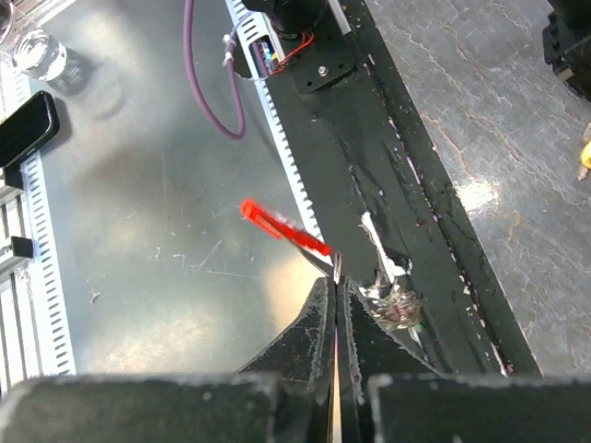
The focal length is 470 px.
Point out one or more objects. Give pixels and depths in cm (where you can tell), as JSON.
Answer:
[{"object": "glass", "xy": [10, 38]}, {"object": "phone", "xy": [16, 131], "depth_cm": 71.5}]

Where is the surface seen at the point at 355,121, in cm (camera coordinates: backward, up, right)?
(-50.1, 10.6, 6.5)

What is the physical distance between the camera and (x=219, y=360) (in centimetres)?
50.8

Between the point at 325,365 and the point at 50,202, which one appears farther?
the point at 50,202

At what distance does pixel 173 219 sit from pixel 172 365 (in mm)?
169

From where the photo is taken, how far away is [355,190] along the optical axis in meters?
0.48

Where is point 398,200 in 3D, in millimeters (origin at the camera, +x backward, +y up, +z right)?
(-462, 21, 104)

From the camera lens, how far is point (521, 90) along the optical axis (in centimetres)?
43.4

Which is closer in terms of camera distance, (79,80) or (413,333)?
(413,333)

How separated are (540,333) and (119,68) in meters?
0.62

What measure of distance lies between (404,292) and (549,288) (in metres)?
0.13

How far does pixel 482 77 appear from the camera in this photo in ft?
1.49

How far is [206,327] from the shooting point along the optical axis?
0.52m

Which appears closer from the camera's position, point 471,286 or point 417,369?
point 417,369

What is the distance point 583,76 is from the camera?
1.129 ft

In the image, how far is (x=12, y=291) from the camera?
66.9 cm

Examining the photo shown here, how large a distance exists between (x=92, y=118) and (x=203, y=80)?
180 millimetres

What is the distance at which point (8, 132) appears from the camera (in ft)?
2.37
